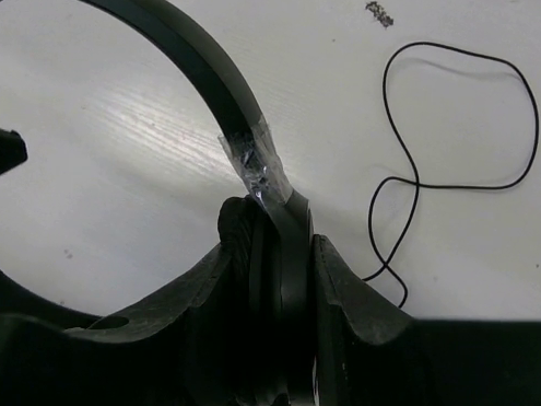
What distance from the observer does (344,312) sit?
0.080 m

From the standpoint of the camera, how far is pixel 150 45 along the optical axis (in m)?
0.380

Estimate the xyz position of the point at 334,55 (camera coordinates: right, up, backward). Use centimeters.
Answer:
(5.6, 12.8, -36.4)

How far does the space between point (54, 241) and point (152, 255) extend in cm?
8.7

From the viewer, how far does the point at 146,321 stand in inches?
3.01

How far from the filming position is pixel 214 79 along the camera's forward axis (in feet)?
0.389

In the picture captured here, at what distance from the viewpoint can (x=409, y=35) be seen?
0.360 metres

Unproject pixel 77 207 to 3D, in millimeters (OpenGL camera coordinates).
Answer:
(-165, -3, -375)

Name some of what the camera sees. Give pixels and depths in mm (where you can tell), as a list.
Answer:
- crinkled clear strip (251, 164)
- round padded ear cups (251, 259): 130 mm
- long thin cable (469, 53)
- thin black headband (175, 29): 117 mm

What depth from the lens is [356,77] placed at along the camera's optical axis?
0.361 metres

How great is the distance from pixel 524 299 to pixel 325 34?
0.904ft

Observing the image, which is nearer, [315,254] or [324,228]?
[315,254]

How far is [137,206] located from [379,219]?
20.5 cm

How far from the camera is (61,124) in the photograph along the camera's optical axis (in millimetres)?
382

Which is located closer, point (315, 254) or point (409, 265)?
point (315, 254)

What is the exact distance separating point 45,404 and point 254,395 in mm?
95

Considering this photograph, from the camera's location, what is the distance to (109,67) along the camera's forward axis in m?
0.382

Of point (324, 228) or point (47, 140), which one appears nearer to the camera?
point (324, 228)
